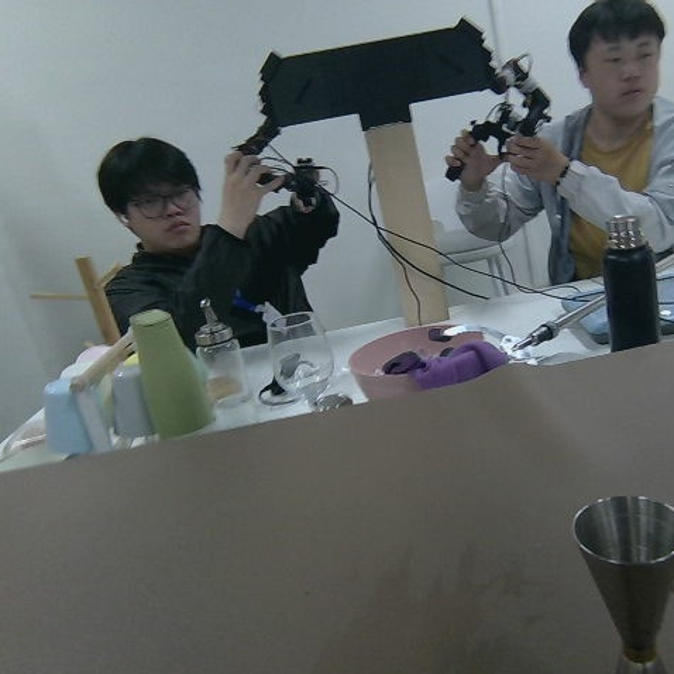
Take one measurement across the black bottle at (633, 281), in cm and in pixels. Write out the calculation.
Actual size ≈ 6.5 cm
Edge pixels: (604, 284), (654, 280)
Size in the image = √((654 − 604)² + (284 − 280)²) = 50 px
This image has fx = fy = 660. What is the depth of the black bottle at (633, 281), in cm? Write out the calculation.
Depth = focal length × actual size / size in the image = 660 × 6.5 / 50 = 85.8 cm
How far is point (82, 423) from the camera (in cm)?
80.0
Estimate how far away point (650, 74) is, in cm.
142.6
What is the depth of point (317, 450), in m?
0.66
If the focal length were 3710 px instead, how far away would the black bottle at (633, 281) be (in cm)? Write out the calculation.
Depth = focal length × actual size / size in the image = 3710 × 6.5 / 50 = 482.3 cm
